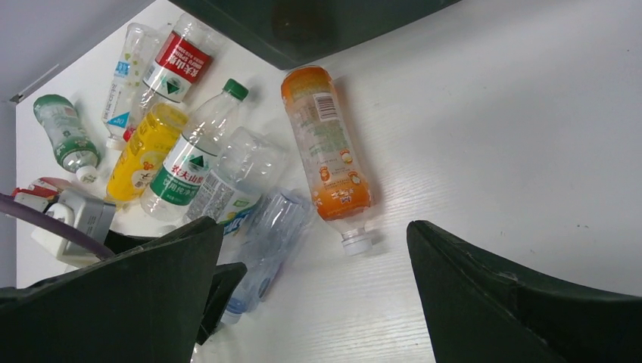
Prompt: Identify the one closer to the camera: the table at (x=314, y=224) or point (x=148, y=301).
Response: point (x=148, y=301)

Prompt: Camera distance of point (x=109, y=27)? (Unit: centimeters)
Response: 67.4 cm

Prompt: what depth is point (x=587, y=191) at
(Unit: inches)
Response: 11.8 in

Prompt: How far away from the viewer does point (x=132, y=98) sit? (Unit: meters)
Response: 0.524 m

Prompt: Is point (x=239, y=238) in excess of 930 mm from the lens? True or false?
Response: false

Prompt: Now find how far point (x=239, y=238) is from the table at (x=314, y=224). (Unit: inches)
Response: 4.7 in

